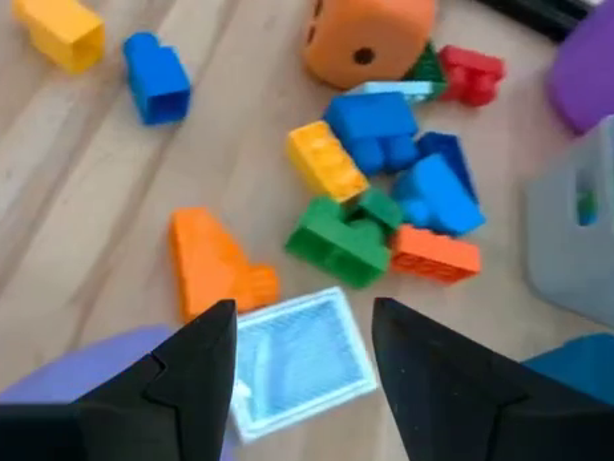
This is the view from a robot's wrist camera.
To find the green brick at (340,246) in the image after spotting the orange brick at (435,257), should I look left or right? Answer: left
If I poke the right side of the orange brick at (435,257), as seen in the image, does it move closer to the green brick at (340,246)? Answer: yes
